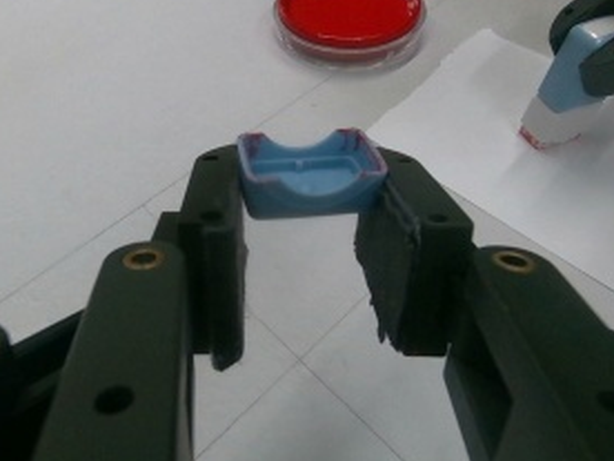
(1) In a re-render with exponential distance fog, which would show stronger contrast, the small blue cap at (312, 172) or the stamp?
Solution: the small blue cap
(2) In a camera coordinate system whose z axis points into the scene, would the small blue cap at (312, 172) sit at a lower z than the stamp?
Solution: yes
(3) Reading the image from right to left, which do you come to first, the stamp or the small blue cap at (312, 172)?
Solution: the stamp
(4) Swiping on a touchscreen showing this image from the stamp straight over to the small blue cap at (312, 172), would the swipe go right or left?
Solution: left
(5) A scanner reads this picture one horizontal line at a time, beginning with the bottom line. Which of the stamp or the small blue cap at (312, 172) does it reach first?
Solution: the small blue cap
